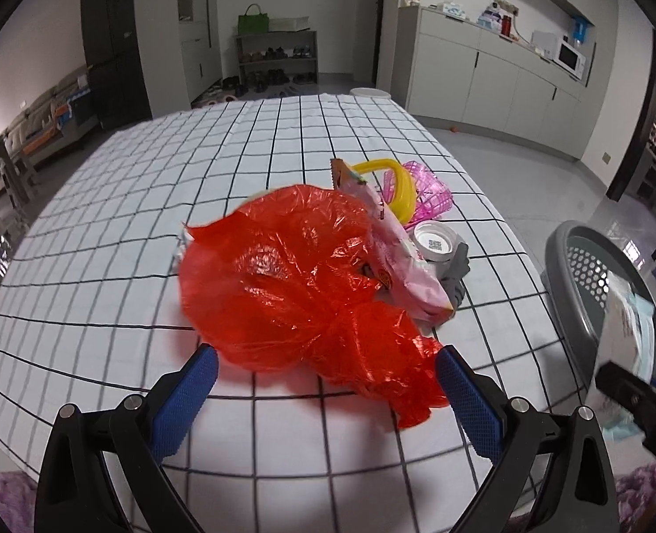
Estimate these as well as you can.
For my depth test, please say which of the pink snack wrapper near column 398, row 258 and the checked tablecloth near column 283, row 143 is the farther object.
That would be the checked tablecloth.

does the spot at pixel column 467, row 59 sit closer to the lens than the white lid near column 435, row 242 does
Nope.

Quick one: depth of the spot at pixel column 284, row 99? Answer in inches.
19 in or so.

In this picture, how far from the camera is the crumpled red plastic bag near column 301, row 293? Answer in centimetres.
The camera is 12 cm from the crumpled red plastic bag near column 301, row 293.

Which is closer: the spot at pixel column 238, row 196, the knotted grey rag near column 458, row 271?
Pretty sure it's the knotted grey rag near column 458, row 271.

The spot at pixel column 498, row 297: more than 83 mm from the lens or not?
Yep.

